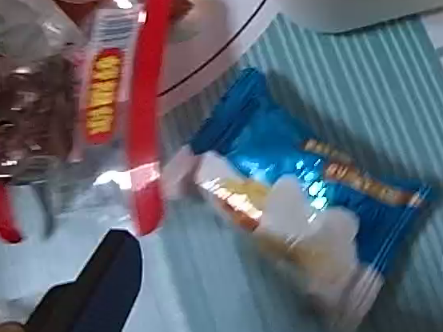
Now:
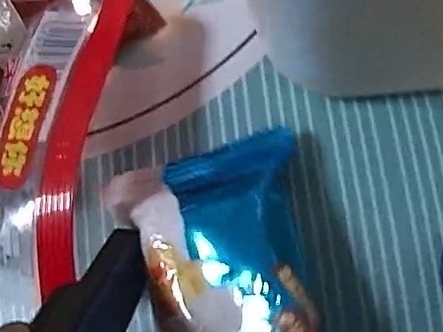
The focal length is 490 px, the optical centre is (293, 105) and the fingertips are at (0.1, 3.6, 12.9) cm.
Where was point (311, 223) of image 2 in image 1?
[339, 131]
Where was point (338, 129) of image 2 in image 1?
[345, 58]
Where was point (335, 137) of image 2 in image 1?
[343, 64]
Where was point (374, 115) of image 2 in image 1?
[370, 42]
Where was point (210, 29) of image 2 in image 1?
[230, 2]
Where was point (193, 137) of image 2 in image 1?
[234, 86]
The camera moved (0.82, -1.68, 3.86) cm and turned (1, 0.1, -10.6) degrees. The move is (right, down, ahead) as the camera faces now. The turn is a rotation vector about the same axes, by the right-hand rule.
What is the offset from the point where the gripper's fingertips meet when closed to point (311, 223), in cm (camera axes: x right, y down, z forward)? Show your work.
Match in image 1: (339, 131)
Lens distortion: small
Corrected for the turn = (339, 131) rotated by (-1, -0.1, 10.6) degrees = (332, 147)
Shift in y = 147 - 223 = -76 px
Pixels from centre = 147 - 105 = 42 px
Depth = (focal length * move down - pixels from centre * move ahead) / shift = (490 * (-1.68) - 42 * 3.86) / (-76) = (-823.2 - 162.12) / (-76) = -985.32 / (-76) = 13.0 cm
Right of the camera = (x - centre x) * depth / focal length = (311 - 293) * 13.0 / 490 = 0.5 cm
Down from the camera = (y - centre y) * depth / focal length = (223 - 105) * 13.0 / 490 = 3.1 cm
From the fingertips = (right, down, depth) - fingertips = (0.5, 3.1, 13.0) - (0.1, 3.6, 12.9) = (0.4, -0.5, 0.1) cm
Would the fingertips close on that exact spot? yes
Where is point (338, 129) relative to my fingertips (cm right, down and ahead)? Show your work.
Match in image 1: (345, 58)
Lens distortion: small
Corrected for the turn = (345, 58) rotated by (-1, -0.1, 10.6) degrees = (351, 77)
Shift in y = 77 - 129 = -52 px
Pixels from centre = 77 - 105 = -28 px
Depth = (focal length * move down - pixels from centre * move ahead) / shift = (490 * (-1.68) - (-28) * 3.86) / (-52) = (-823.2 - (-108.08)) / (-52) = -715.12 / (-52) = 13.8 cm
Right of the camera = (x - centre x) * depth / focal length = (338 - 293) * 13.8 / 490 = 1.3 cm
Down from the camera = (y - centre y) * depth / focal length = (129 - 105) * 13.8 / 490 = 0.7 cm
From the fingertips = (right, down, depth) - fingertips = (1.3, 0.7, 13.8) - (0.1, 3.6, 12.9) = (1.2, -2.9, 0.9) cm
Would the fingertips close on that exact spot? no
